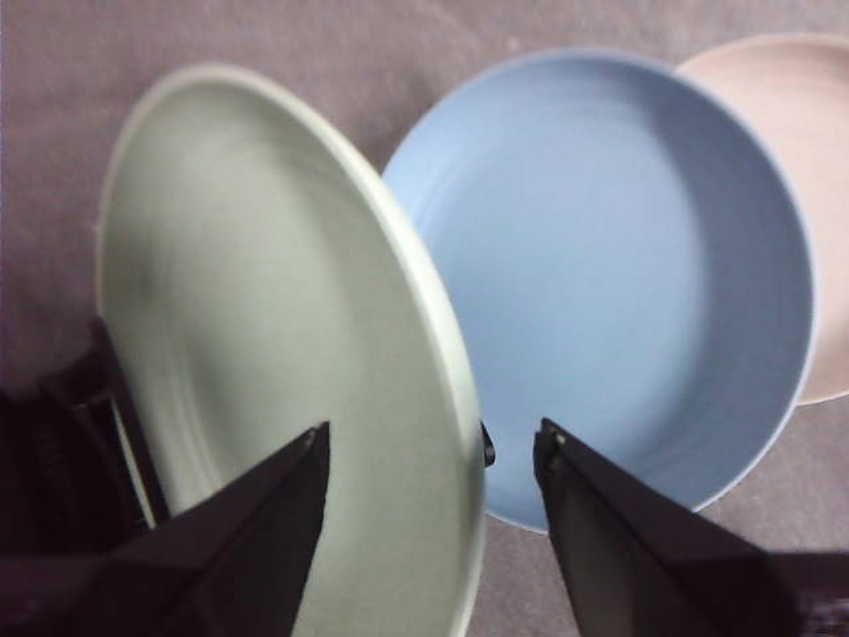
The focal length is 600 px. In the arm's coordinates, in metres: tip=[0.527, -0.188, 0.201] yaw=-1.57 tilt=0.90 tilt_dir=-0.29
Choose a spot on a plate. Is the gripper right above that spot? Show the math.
Plate: pixel (608, 224)
Spot straight below the gripper: (434, 441)
Offset right in the picture ~ 0.098 m
Offset up in the picture ~ 0.118 m
Picture right, in the arm's axes = (cos(yaw), sin(yaw)) = (cos(-1.57), sin(-1.57)) = (0.001, -1.000)
Picture up, in the arm's axes = (-sin(yaw), cos(yaw)) = (1.000, 0.001)
Move = offset right * picture right + offset up * picture up = 0.098 * (0.001, -1.000) + 0.118 * (1.000, 0.001) = (0.118, -0.098) m
Target = tip + move = (0.527, -0.188) + (0.118, -0.098) = (0.645, -0.286) m
Length of the move = sqrt(0.118**2 + (-0.098)**2) = 0.153 m
Lined up (within 0.02 m)? 0.153 >= 0.02, so no
